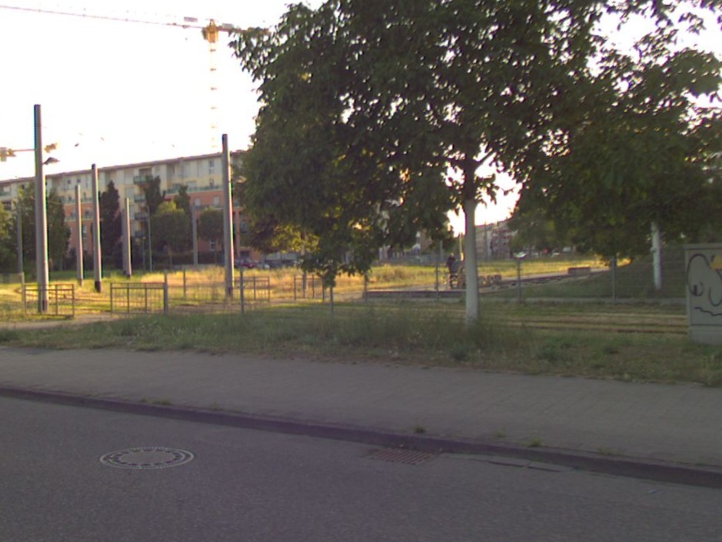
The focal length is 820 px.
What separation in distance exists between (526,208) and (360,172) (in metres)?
2.64

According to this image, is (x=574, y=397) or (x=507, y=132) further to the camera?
(x=507, y=132)

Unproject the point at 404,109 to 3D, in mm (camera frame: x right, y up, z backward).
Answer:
(652, 2495, -13287)

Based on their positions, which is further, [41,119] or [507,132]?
[41,119]

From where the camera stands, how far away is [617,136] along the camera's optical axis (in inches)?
492

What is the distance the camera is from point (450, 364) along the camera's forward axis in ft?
36.0

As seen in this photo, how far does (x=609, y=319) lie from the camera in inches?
789

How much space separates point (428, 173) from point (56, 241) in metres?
64.4

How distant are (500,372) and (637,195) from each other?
367 cm

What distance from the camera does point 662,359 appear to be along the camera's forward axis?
1137 centimetres

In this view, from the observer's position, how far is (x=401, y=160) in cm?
1349

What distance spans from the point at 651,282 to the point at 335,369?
18.3m

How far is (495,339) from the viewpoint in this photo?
511 inches

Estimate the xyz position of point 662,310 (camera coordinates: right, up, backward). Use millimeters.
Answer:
(7485, -979, -22498)

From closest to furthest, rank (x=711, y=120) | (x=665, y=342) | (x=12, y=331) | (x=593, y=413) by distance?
(x=593, y=413) → (x=711, y=120) → (x=665, y=342) → (x=12, y=331)

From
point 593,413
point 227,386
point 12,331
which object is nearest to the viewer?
point 593,413

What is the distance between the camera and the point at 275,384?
9790mm

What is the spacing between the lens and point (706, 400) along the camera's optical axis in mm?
8553

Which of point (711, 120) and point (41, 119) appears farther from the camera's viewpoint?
point (41, 119)

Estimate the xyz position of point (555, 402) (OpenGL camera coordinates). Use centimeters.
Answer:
(185, -125, -849)

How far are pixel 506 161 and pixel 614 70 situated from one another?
327cm

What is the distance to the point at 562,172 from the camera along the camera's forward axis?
1188cm

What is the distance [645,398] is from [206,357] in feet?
20.2
